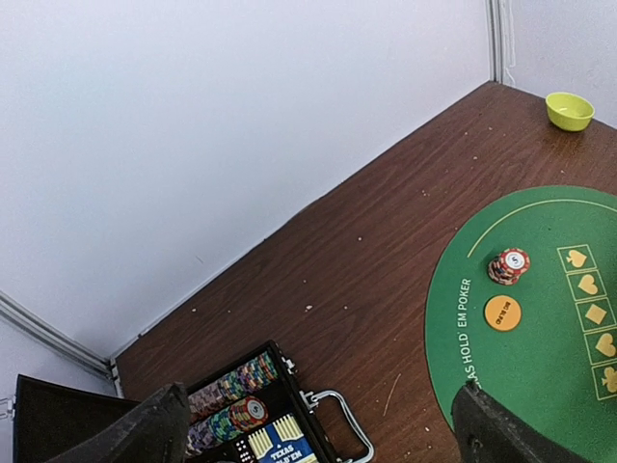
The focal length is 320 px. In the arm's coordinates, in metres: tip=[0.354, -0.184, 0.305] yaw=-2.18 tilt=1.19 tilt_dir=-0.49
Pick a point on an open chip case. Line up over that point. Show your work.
Open chip case: pixel (242, 404)
Going straight down, the gripper lands at: (401, 455)
Gap right in the picture ~ -0.180 m
Gap up in the picture ~ 0.066 m
Picture right, in the arm's axes = (cos(yaw), sin(yaw)) = (cos(-2.18), sin(-2.18)) = (-0.572, -0.820)
Picture up, in the arm's axes = (-sin(yaw), cos(yaw)) = (0.820, -0.572)
Move = gap right * picture right + gap up * picture up = -0.180 * (-0.572, -0.820) + 0.066 * (0.820, -0.572) = (0.157, 0.110) m
Target = tip + move = (0.354, -0.184) + (0.157, 0.110) = (0.511, -0.074) m
Length of the move = sqrt(0.157**2 + 0.110**2) = 0.192 m
Lined up before moving (within 0.02 m)? 0.192 >= 0.02, so no
